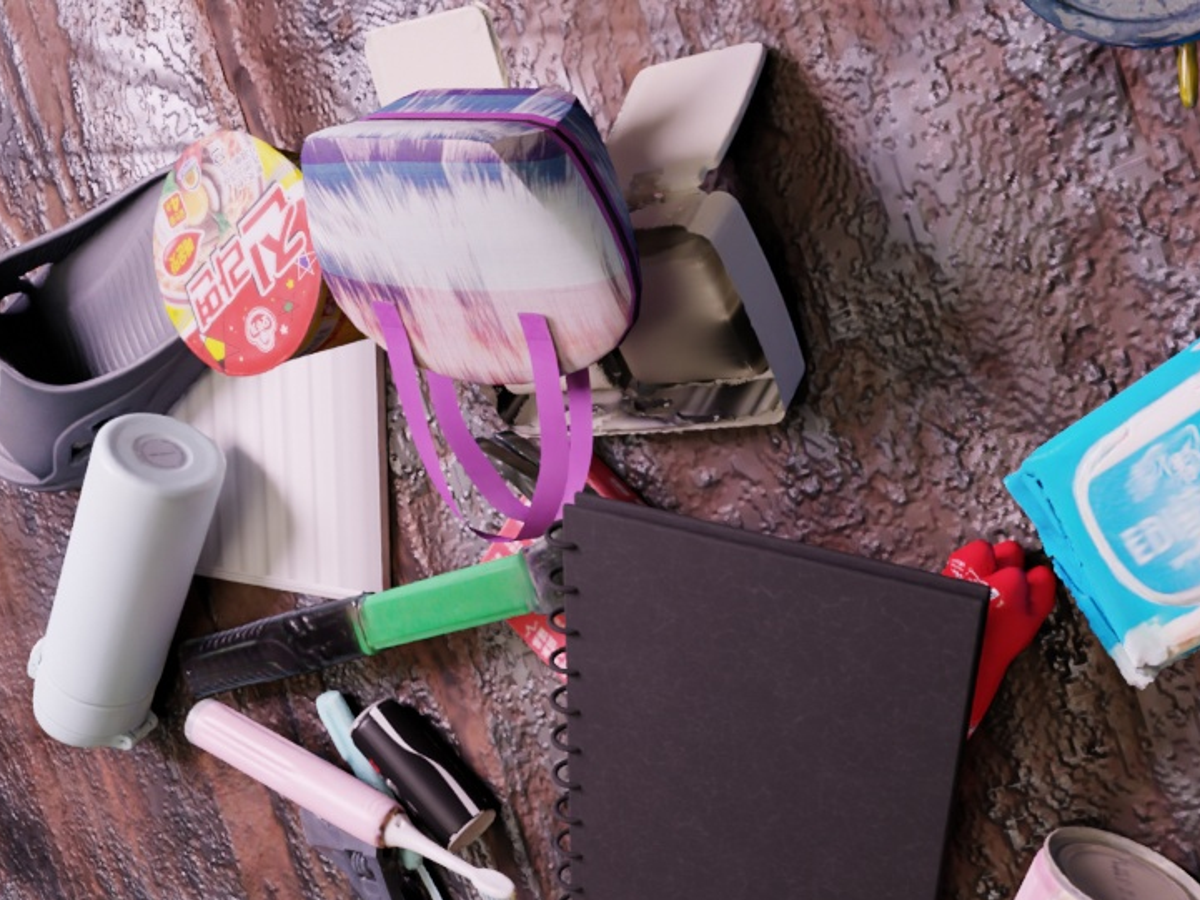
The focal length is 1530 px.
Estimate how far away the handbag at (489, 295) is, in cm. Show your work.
Edges: (495, 88), (495, 541)
Physical size across the line of sight ~ 17.3 cm
Size in the image = 541 - 88 = 453 px
Distance = focal length * physical size / size in the image = 1530 * 17.3 / 453 = 58.4 cm
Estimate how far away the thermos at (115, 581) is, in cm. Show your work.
Edges: (170, 416), (73, 746)
Physical size across the line of sight ~ 18.6 cm
Size in the image = sqrt((170 - 73)**2 + (746 - 416)**2) = 344 px
Distance = focal length * physical size / size in the image = 1530 * 18.6 / 344 = 82.7 cm
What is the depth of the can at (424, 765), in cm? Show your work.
Edges: (367, 707), (480, 837)
Physical size across the line of sight ~ 8.6 cm
Size in the image = sqrt((480 - 367)**2 + (837 - 707)**2) = 172 px
Distance = focal length * physical size / size in the image = 1530 * 8.6 / 172 = 76.5 cm
